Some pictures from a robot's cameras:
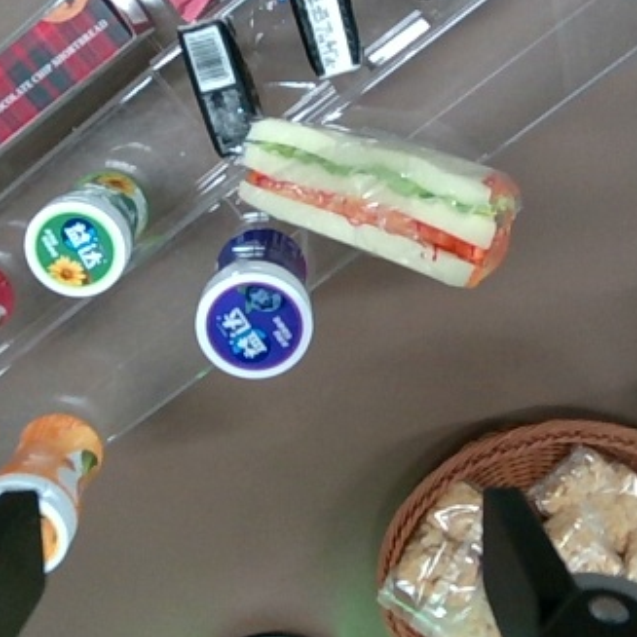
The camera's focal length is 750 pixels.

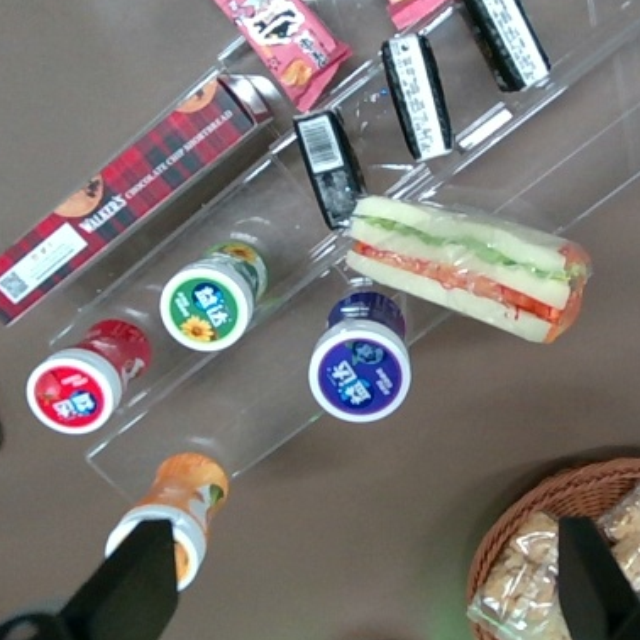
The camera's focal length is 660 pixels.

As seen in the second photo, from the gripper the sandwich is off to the right.
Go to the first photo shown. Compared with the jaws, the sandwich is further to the right in the image.
